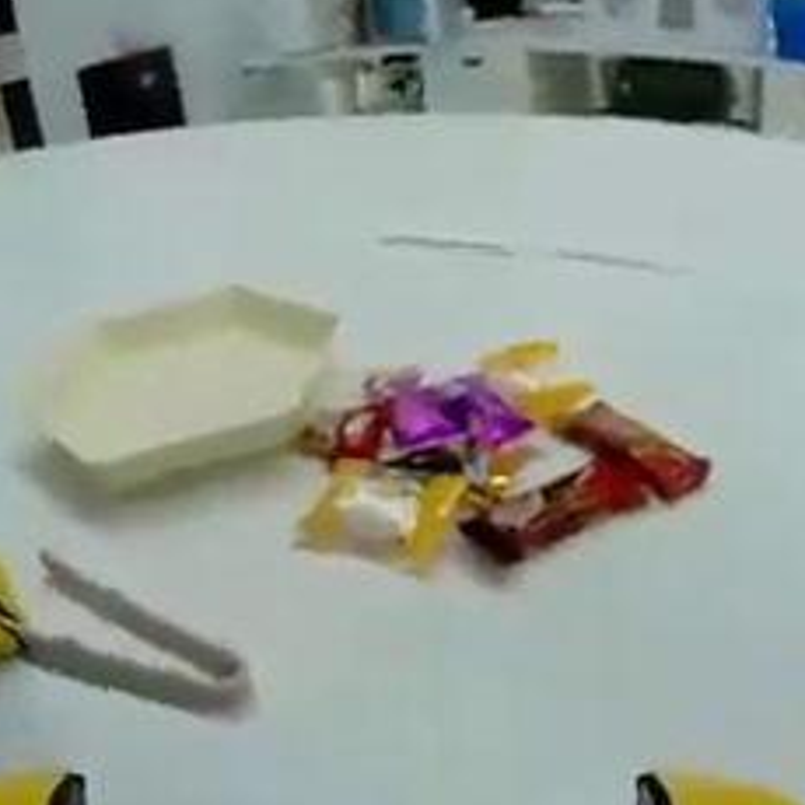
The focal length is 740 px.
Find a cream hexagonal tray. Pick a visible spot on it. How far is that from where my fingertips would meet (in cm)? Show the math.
Where the fingertips would meet: at (411, 763), depth ≈ 12.8 cm
Cream hexagonal tray: at (180, 386), depth ≈ 48.8 cm
Ahead = object depth - fingertip depth = 48.8 - 12.8 = 36.0 cm
Right of the fingertips ≈ -12.5 cm
Down from the fingertips ≈ -10.5 cm
Distance = sqrt(ahead^2 + right^2 + down^2) = sqrt(36.0^2 + (-12.5)^2 + (-10.5)^2) = 39.5 cm
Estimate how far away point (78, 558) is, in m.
0.369
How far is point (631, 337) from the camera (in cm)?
47.6
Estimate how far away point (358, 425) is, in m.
0.402
